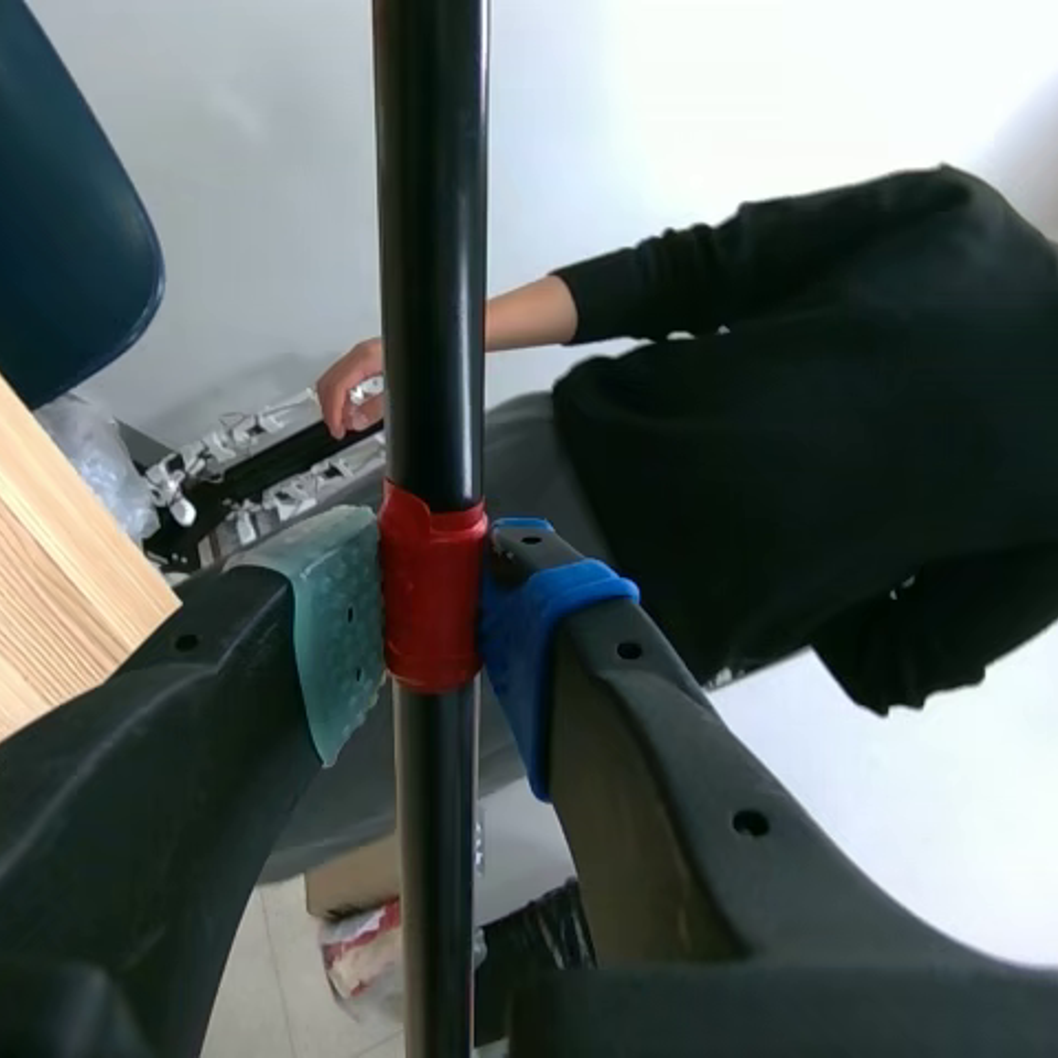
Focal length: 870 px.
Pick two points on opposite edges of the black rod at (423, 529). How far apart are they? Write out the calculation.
Physical size ≈ 1.4 cm
Edges: (380, 529), (486, 529)
Size in pixels = 486 - 380 = 106 px
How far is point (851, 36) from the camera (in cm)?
156.3
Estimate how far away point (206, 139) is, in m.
1.384
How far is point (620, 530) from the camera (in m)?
0.805
